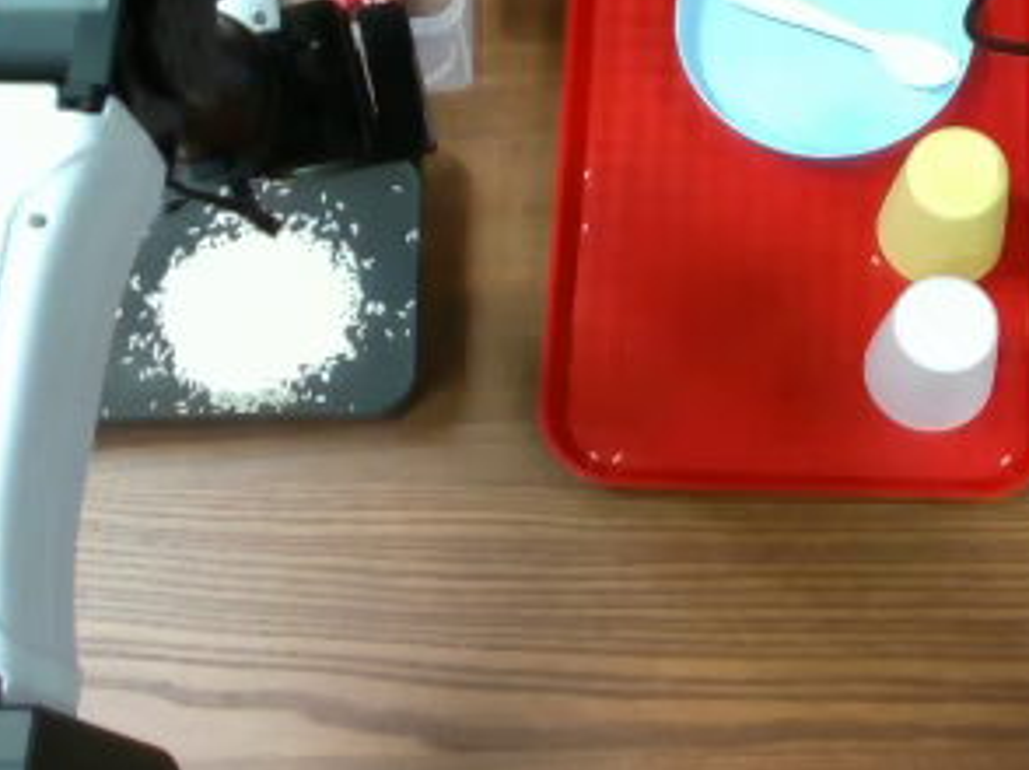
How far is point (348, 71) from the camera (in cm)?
65.4
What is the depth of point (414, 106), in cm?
67.3
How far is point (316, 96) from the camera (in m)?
0.655
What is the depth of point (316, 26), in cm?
65.5
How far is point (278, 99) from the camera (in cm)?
62.7
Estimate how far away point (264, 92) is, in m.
0.612
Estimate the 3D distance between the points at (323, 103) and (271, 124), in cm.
3.3
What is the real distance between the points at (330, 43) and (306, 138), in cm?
4.0
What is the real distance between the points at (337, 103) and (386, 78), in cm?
2.8
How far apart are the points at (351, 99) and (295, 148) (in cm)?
3.1
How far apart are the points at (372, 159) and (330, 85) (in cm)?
3.4
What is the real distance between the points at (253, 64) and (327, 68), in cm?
5.6
